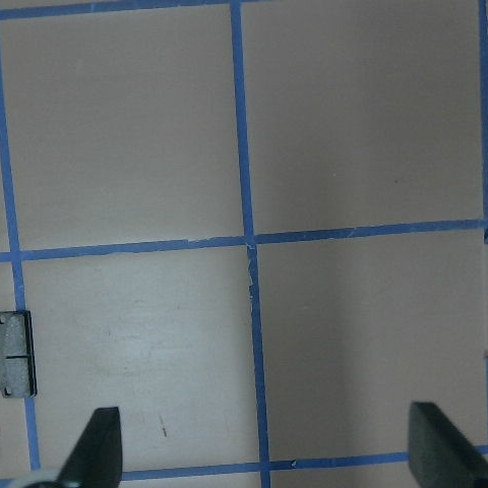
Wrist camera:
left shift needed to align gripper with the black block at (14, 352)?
Yes.
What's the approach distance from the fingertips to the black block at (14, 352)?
~0.307 meters.
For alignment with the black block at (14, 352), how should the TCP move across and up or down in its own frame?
0.228 meters left, 0.086 meters down.
